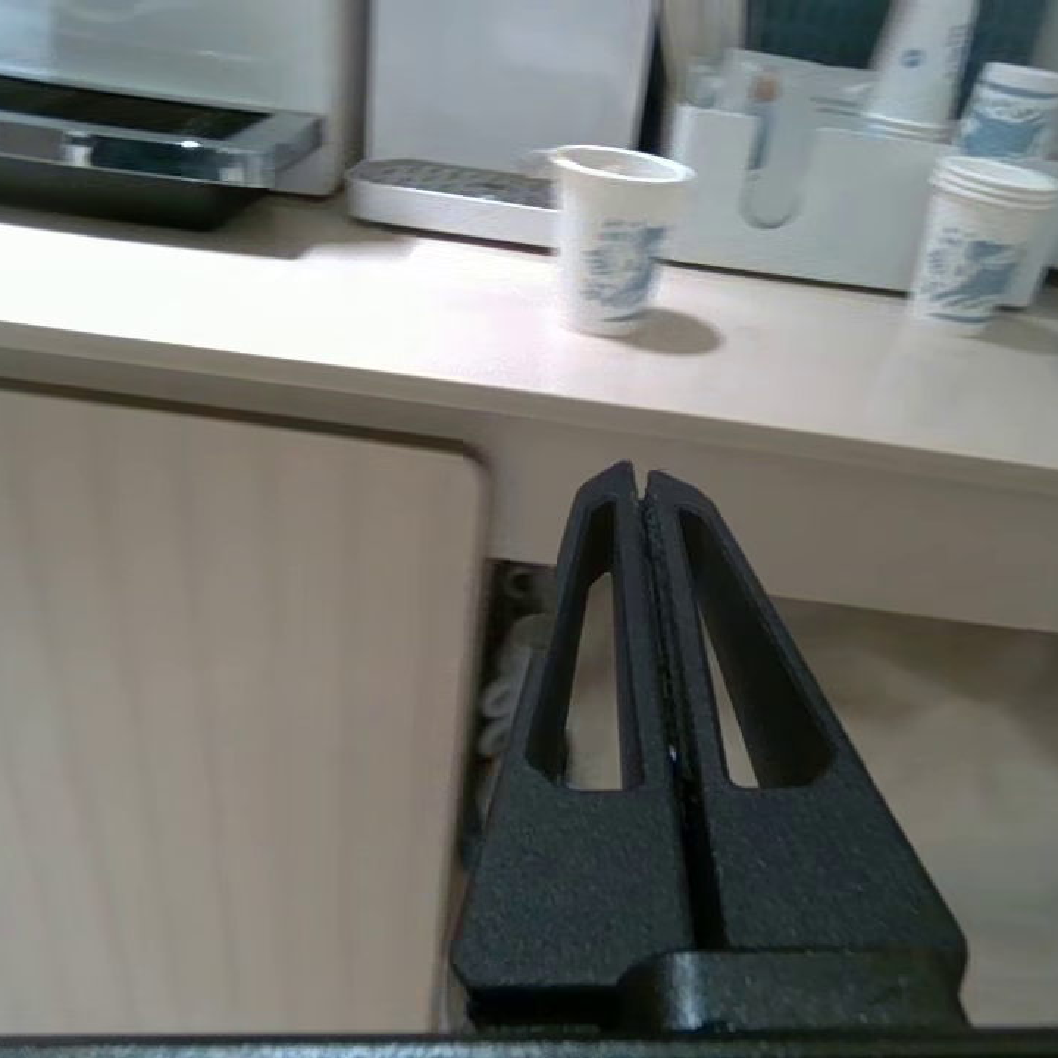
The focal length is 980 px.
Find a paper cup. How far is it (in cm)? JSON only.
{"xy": [619, 185], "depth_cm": 49.6}
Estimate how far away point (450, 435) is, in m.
0.496
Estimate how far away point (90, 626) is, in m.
0.561
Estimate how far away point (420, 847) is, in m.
0.655
